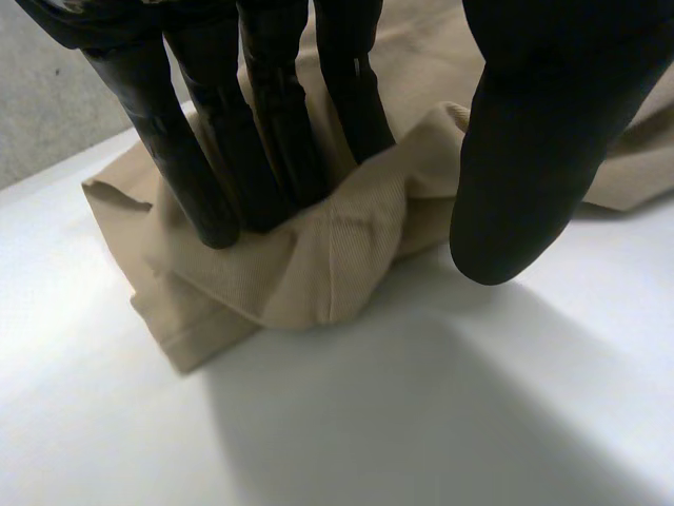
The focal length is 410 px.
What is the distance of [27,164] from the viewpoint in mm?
571

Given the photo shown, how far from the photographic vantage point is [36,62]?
53.3 centimetres

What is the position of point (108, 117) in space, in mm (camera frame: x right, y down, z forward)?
(-331, -201, 593)

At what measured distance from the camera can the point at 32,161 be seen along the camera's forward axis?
572 millimetres

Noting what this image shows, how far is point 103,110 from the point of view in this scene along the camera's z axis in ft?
1.924

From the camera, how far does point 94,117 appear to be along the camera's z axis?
1.917ft

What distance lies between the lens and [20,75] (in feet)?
1.741

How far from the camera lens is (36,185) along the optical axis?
506 millimetres

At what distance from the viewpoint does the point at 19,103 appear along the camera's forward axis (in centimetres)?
54.1

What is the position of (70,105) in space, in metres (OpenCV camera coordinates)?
(-0.371, -0.208, 0.567)

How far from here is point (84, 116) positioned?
579 mm
